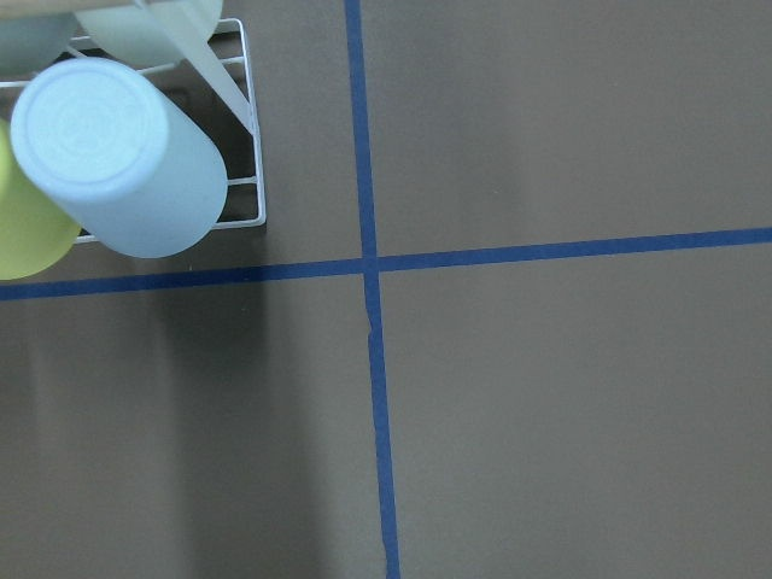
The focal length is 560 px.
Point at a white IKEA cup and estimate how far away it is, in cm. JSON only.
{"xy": [105, 145], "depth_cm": 20.7}
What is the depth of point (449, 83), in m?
0.368
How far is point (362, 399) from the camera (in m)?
0.362
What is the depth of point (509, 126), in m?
0.368
